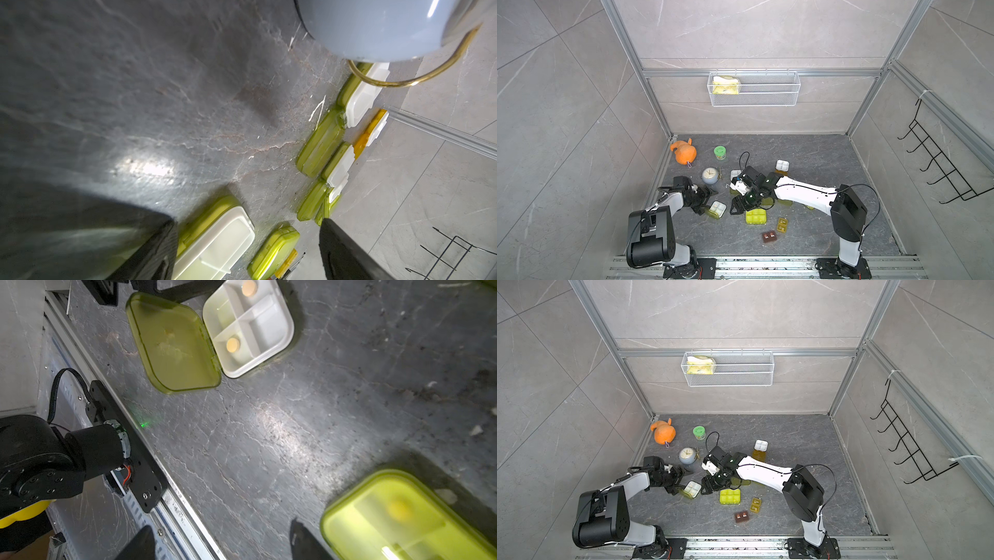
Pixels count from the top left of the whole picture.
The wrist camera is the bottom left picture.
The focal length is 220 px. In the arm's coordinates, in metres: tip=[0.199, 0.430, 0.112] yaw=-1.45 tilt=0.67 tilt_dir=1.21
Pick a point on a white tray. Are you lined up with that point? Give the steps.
White tray: pixel (249, 316)
Going straight down, the gripper lands at: (300, 460)
Gap right in the image ≈ -0.041 m
Gap up in the image ≈ 0.105 m
Image right, in the arm's axes = (cos(yaw), sin(yaw)) = (cos(-1.45), sin(-1.45)) = (0.121, -0.993)
Image up, in the arm's axes = (-sin(yaw), cos(yaw)) = (0.993, 0.121)
Move = gap right · image right + gap up · image up = -0.041 · (0.121, -0.993) + 0.105 · (0.993, 0.121) = (0.099, 0.053) m
Goal = tip + move = (0.199, 0.430) + (0.099, 0.053) = (0.298, 0.483) m
Distance to move = √(0.099² + 0.053²) = 0.112 m
Lined up (within 0.02 m)? 0.112 ≥ 0.02, so no
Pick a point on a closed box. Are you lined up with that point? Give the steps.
Closed box: pixel (416, 540)
Going straight down, the gripper lands at: (300, 460)
Gap right in the image ≈ 0.073 m
Gap up in the image ≈ -0.023 m
Image right, in the arm's axes = (cos(yaw), sin(yaw)) = (cos(-1.45), sin(-1.45)) = (0.121, -0.993)
Image up, in the arm's axes = (-sin(yaw), cos(yaw)) = (0.993, 0.121)
Move = gap right · image right + gap up · image up = 0.073 · (0.121, -0.993) + (-0.023) · (0.993, 0.121) = (-0.014, -0.075) m
Goal = tip + move = (0.199, 0.430) + (-0.014, -0.075) = (0.185, 0.355) m
Distance to move = √((-0.014)² + (-0.075)²) = 0.076 m
Lined up (within 0.02 m)? 0.076 ≥ 0.02, so no
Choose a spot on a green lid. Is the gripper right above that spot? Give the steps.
Green lid: pixel (172, 343)
Going straight down, the gripper lands at: (300, 460)
Gap right in the image ≈ -0.089 m
Gap up in the image ≈ 0.085 m
Image right, in the arm's axes = (cos(yaw), sin(yaw)) = (cos(-1.45), sin(-1.45)) = (0.121, -0.993)
Image up, in the arm's axes = (-sin(yaw), cos(yaw)) = (0.993, 0.121)
Move = gap right · image right + gap up · image up = -0.089 · (0.121, -0.993) + 0.085 · (0.993, 0.121) = (0.074, 0.099) m
Goal = tip + move = (0.199, 0.430) + (0.074, 0.099) = (0.273, 0.529) m
Distance to move = √(0.074² + 0.099²) = 0.124 m
Lined up (within 0.02 m)? 0.124 ≥ 0.02, so no
